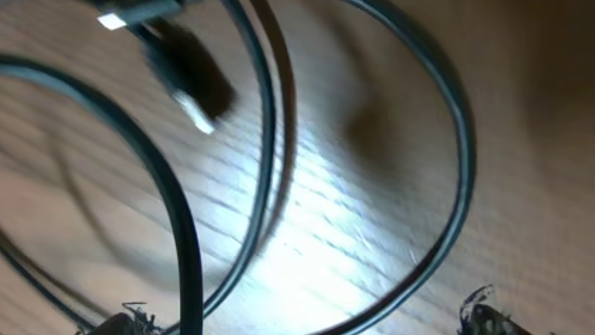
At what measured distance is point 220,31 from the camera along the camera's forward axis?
0.147 meters

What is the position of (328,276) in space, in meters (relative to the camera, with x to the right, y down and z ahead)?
(0.011, 0.039, 0.162)

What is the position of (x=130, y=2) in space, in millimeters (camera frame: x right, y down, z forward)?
(-55, -54, 153)

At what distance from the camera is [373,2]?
0.132 m

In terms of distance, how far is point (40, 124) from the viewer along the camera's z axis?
0.585 ft

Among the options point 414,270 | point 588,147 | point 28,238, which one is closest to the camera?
point 588,147

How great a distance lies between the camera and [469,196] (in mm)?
140

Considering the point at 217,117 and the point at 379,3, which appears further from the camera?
the point at 217,117

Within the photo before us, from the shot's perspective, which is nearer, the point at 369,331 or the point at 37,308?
the point at 369,331

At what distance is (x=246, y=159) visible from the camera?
0.516 feet

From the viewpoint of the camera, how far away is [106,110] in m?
0.165

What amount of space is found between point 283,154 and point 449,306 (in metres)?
0.076

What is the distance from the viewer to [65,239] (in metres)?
0.192

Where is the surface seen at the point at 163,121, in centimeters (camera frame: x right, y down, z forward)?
(-4.7, -1.6, 16.2)

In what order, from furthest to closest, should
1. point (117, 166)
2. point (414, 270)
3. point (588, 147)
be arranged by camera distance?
1. point (117, 166)
2. point (414, 270)
3. point (588, 147)

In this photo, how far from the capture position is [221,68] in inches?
5.93

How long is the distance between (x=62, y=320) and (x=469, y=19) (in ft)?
0.685

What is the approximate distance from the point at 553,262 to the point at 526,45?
0.215 feet

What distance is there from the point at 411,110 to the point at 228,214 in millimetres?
74

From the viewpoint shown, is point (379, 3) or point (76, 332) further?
point (76, 332)

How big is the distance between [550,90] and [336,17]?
6.3 cm

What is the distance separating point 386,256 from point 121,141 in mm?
104

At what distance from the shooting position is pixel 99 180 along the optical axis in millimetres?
178
